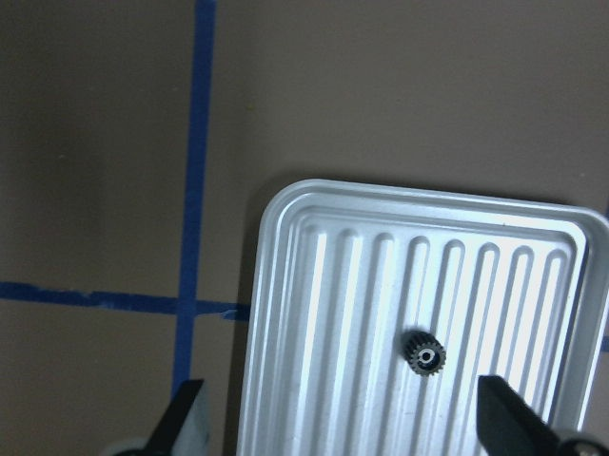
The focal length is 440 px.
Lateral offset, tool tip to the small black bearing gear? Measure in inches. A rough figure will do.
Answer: right 2
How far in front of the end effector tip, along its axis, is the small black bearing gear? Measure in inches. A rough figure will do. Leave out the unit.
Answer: 3
